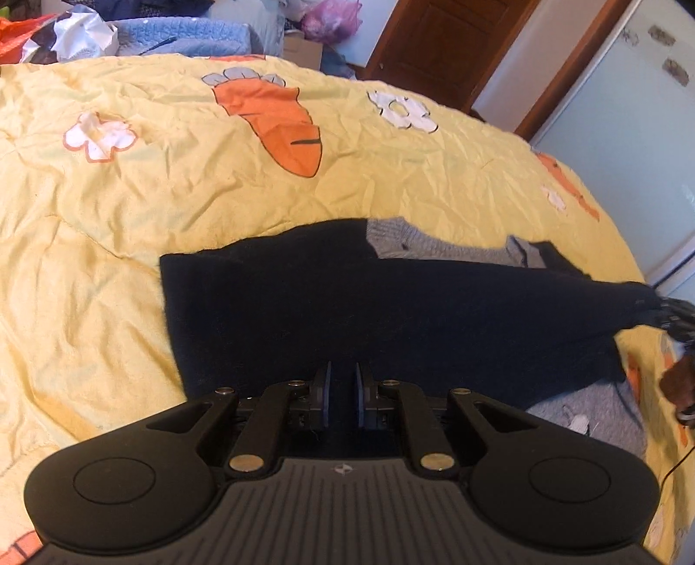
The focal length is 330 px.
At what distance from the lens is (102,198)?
0.533 ft

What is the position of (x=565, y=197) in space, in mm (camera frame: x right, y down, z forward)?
(399, -168, 472)

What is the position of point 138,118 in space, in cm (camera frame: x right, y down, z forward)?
(-16.9, -14.2, 20.3)

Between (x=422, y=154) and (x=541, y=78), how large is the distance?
2.026 meters

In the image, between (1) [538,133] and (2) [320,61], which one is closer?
(1) [538,133]

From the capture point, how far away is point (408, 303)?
0.189 metres

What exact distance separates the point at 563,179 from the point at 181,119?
662 millimetres

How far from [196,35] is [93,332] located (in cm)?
51.4

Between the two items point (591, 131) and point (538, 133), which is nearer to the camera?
point (591, 131)

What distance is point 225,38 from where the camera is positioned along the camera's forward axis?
39.1 centimetres

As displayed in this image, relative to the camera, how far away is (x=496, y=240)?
0.304 m

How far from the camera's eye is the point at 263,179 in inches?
8.83

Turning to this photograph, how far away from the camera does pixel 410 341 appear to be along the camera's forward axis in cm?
17.5

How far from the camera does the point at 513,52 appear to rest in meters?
1.620

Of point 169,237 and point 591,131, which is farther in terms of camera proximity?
point 591,131

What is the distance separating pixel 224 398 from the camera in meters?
0.088

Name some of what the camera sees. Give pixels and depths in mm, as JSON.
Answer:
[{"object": "yellow carrot-print quilt", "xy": [131, 195], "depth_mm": 173}, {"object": "dark blue garment", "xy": [390, 312], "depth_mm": 184}, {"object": "grey sheet", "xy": [585, 417], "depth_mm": 219}, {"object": "wooden door", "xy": [435, 44], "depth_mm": 1612}]

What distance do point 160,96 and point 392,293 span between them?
0.270m
